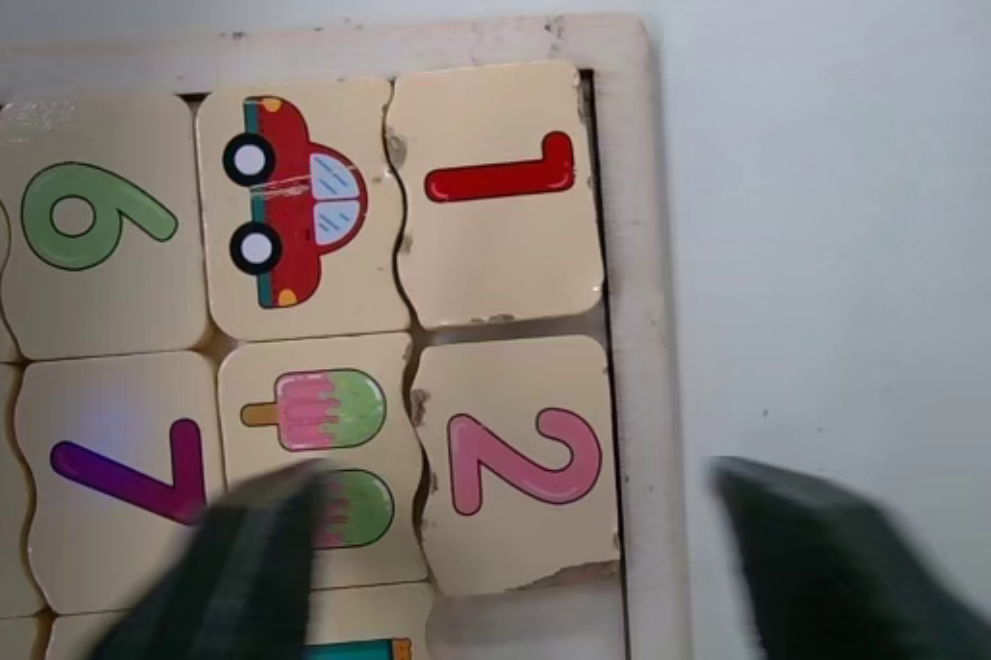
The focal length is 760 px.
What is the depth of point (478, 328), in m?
0.11
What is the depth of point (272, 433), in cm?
10.8
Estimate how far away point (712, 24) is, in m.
0.11
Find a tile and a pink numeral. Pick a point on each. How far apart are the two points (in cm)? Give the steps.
Tile: pixel (301, 189), depth ≈ 10.7 cm
Pink numeral: pixel (476, 449), depth ≈ 11.0 cm
Difference across the image ≈ 4.4 cm
Depth difference = 11.0 - 10.7 = 0.3 cm
Straight-line distance = √(difference across the image² + depth difference²) = √(4.4² + 0.3²) = 4.4 cm
